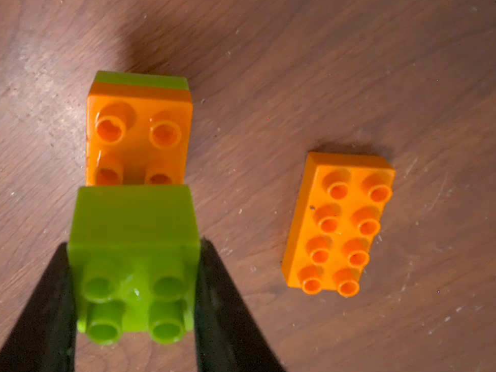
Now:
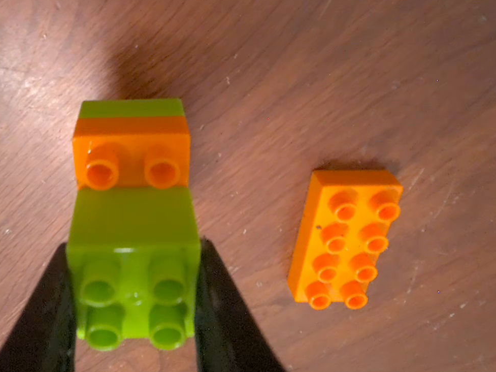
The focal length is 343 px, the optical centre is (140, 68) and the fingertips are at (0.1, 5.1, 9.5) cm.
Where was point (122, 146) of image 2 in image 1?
[129, 105]
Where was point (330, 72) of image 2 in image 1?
[326, 54]
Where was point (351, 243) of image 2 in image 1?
[344, 227]
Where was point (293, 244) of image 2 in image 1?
[287, 228]
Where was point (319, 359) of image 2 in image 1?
[312, 357]
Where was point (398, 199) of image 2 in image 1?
[391, 184]
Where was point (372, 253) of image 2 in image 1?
[365, 237]
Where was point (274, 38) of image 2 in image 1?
[272, 19]
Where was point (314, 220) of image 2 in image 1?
[308, 200]
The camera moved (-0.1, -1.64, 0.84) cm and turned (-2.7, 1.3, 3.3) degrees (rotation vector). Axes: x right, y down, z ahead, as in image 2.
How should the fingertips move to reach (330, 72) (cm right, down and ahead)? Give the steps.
Match in image 1: (326, 54)
Lens distortion: small
With the camera's turn undone = (326, 54) rotated by (2.7, -1.3, -3.3) degrees = (315, 28)
Parallax in y = 28 - 72 = -44 px
Pixels from centre = 28 - 68 = -40 px
Depth = (focal length * move down - pixels from centre * move ahead) / parallax = (343 * (-1.64) - (-40) * 0.84) / (-44) = (-562.52 - (-33.6)) / (-44) = -528.92 / (-44) = 12.0 cm
Right of the camera = (x - centre x) * depth / focal length = (330 - 140) * 12.0 / 343 = 6.6 cm
Down from the camera = (y - centre y) * depth / focal length = (72 - 68) * 12.0 / 343 = 0.1 cm
From the fingertips = (right, down, depth) - fingertips = (6.6, 0.1, 12.0) - (0.1, 5.1, 9.5) = (6.5, -5.0, 2.5) cm
Between the fingers? no
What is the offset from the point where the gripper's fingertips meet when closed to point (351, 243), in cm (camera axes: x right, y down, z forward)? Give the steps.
Match in image 1: (344, 227)
Lens distortion: small
With the camera's turn undone = (344, 227) rotated by (2.7, -1.3, -3.3) degrees = (338, 195)
Parallax in y = 195 - 243 = -48 px
Pixels from centre = 195 - 68 = 127 px
Depth = (focal length * move down - pixels from centre * move ahead) / parallax = (343 * (-1.64) - 127 * 0.84) / (-48) = (-562.52 - 106.68) / (-48) = -669.2 / (-48) = 13.9 cm
Right of the camera ≈ 8.6 cm
Down from the camera ≈ 6.7 cm
From the fingertips = (right, down, depth) - fingertips = (8.6, 6.7, 13.9) - (0.1, 5.1, 9.5) = (8.5, 1.6, 4.4) cm
Between the fingers? no
